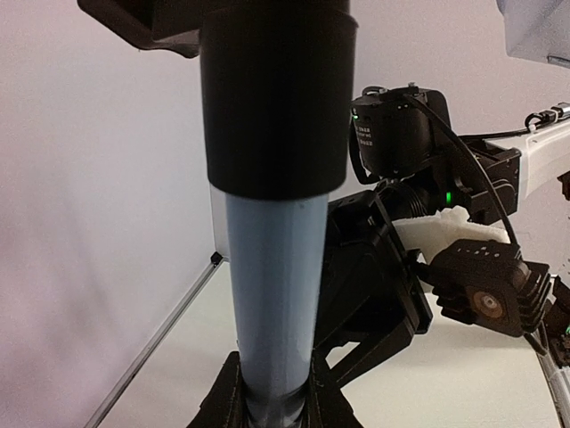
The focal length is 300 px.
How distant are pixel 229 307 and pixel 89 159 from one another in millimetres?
382

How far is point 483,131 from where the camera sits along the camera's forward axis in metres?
0.49

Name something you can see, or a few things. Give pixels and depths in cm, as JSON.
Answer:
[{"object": "stand pole", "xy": [272, 294], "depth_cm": 5.3}]

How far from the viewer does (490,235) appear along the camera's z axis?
11.6cm

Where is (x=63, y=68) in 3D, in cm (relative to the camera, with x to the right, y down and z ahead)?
(-25.3, -16.6, 27.0)

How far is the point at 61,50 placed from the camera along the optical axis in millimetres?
260

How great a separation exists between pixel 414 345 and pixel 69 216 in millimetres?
576

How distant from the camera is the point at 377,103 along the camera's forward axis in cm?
18.0

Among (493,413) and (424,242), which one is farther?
(493,413)

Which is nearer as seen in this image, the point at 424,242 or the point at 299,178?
the point at 299,178

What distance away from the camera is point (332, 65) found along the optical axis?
0.127 feet

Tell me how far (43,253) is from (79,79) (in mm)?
216

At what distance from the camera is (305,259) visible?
2.05 inches

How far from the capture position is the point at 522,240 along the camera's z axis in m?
0.55

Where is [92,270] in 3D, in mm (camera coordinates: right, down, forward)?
(-252, 84, 354)

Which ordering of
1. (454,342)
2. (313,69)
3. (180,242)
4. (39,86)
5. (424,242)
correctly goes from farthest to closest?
(180,242) > (454,342) > (39,86) > (424,242) > (313,69)

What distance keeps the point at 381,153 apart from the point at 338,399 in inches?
6.51

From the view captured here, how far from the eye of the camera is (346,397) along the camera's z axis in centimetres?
38.3
